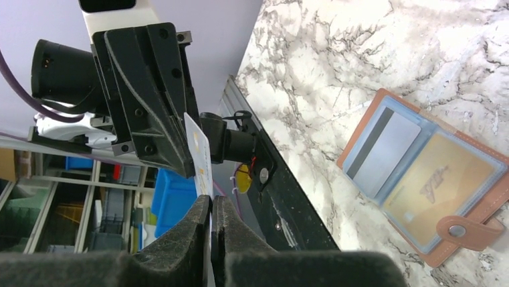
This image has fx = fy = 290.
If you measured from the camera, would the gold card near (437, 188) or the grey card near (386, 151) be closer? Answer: the gold card
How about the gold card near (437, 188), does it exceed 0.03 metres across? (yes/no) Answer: yes
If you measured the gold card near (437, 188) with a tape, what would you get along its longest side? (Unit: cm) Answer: 8.7 centimetres
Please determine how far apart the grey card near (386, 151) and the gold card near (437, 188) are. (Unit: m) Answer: 0.062 metres
